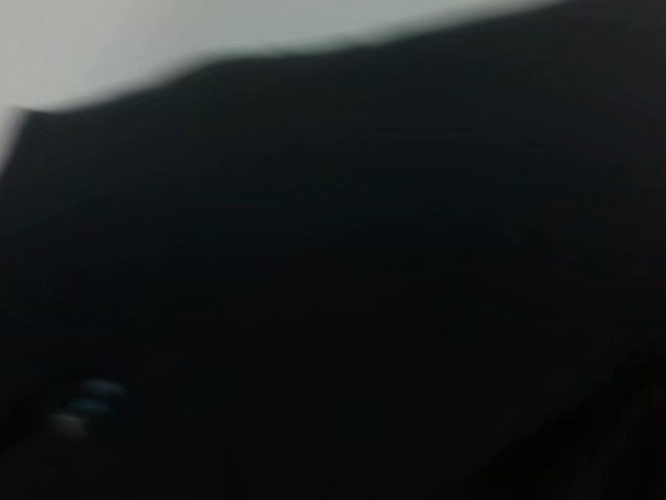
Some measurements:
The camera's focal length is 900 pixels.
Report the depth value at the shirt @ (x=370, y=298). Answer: 41.5 centimeters.
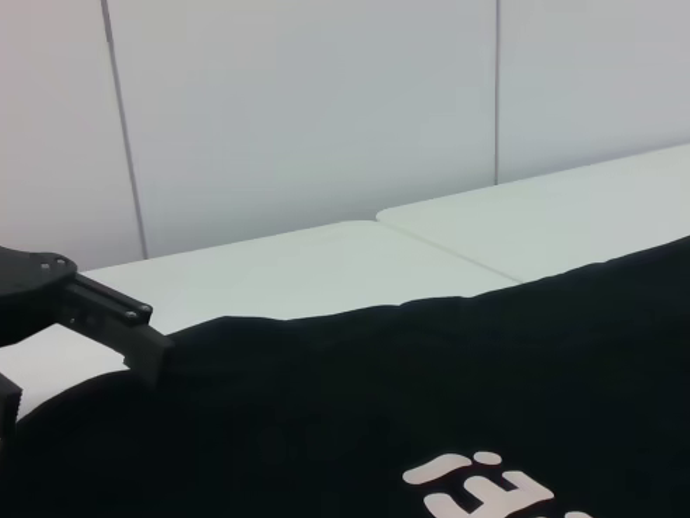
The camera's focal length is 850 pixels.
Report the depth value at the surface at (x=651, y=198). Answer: 84.4 centimeters.
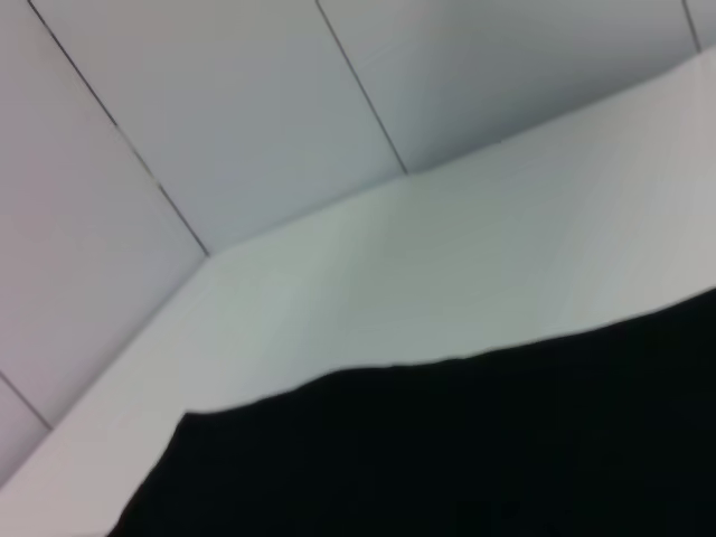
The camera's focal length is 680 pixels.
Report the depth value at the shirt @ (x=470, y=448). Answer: 42.4 centimeters.
